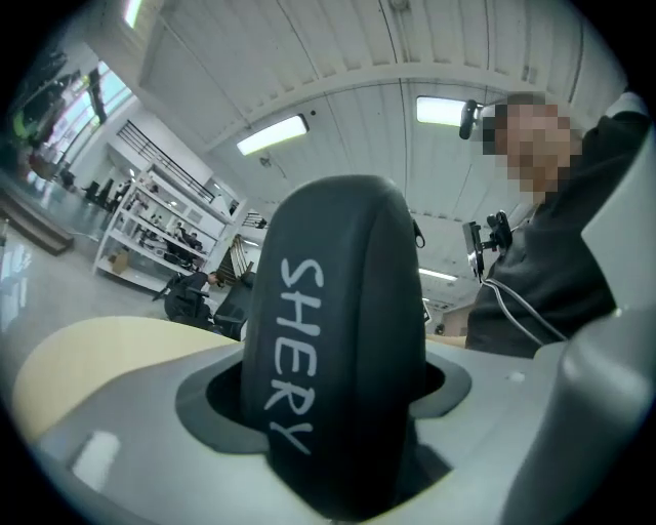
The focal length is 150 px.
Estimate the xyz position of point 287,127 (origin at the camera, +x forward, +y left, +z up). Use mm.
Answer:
(1263, 424, 1376)

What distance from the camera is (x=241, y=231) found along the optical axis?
708.5 centimetres

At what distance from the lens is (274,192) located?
322.3 cm

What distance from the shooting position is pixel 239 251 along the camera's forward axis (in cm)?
694.9

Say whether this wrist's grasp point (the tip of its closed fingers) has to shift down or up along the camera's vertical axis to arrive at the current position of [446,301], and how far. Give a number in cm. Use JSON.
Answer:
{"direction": "down", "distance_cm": 159.9}

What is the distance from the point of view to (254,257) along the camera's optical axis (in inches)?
276.53

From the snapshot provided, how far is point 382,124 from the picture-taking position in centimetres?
124.1

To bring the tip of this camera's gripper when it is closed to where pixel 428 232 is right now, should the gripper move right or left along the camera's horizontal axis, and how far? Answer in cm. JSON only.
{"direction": "right", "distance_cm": 180.3}

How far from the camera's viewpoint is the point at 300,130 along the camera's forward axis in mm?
1259

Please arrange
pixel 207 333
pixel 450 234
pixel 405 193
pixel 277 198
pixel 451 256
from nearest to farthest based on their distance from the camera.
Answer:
pixel 207 333, pixel 405 193, pixel 450 234, pixel 451 256, pixel 277 198

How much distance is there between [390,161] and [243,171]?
2.93 meters

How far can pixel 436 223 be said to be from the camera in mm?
2210

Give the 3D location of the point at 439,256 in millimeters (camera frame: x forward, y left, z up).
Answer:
(3038, -2462, 113)

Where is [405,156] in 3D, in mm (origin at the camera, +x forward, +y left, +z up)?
(1485, -885, 1226)

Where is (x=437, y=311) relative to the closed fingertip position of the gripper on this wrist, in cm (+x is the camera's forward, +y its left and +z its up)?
(590.5, -488.8, -218.4)

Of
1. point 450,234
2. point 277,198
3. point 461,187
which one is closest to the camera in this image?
point 461,187

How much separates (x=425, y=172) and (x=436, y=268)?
2824mm

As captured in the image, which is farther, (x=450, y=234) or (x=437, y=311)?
(x=437, y=311)

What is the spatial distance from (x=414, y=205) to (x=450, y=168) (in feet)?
2.70

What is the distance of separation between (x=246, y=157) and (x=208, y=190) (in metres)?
7.68

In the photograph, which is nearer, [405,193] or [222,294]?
[405,193]

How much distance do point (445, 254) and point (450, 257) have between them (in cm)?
16.0

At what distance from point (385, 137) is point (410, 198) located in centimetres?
97.4

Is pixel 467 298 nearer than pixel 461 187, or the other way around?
pixel 461 187

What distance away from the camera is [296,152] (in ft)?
6.56

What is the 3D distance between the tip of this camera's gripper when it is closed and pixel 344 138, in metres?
2.13

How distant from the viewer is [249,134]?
182.4cm
